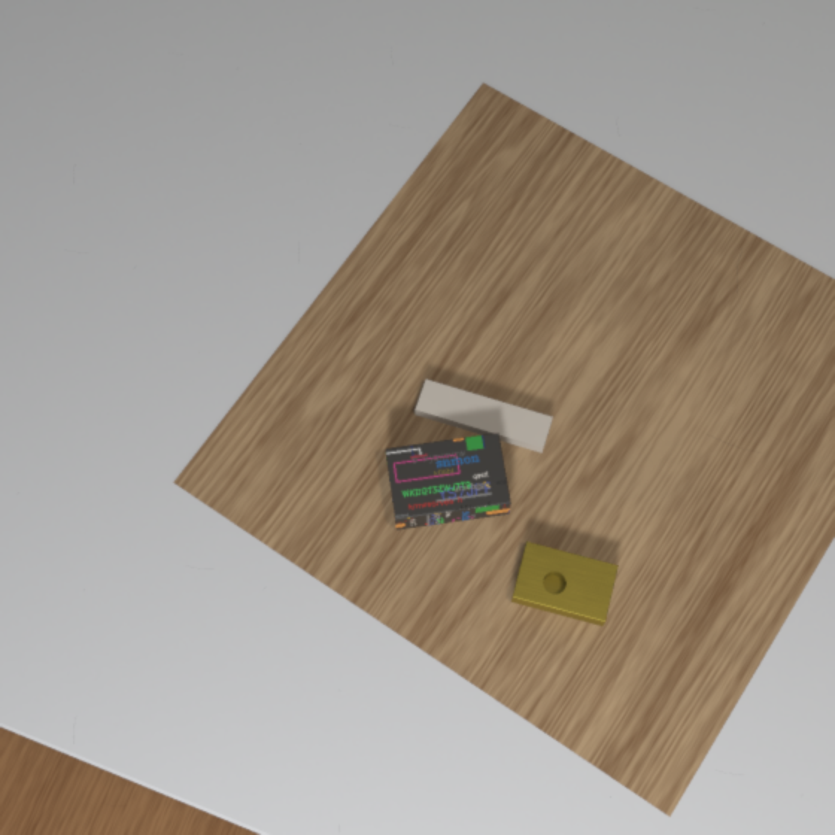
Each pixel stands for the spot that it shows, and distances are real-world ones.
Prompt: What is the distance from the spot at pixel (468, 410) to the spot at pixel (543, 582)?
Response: About 132 mm

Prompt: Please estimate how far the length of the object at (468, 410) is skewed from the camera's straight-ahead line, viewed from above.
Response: About 70 deg

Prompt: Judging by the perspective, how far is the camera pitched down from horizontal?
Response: About 69 deg

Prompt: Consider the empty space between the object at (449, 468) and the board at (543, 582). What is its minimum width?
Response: About 26 mm

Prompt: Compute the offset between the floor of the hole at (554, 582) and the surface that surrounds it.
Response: About 12 mm

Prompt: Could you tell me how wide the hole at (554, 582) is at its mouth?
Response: About 16 mm

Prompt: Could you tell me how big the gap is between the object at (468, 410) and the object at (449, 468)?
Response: About 5 mm

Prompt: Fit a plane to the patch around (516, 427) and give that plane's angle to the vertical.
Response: About 90 deg

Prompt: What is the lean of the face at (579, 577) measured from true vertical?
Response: About 90 deg

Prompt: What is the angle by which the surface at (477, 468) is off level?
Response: About 0 deg

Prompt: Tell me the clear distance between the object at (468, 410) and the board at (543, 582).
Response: About 70 mm

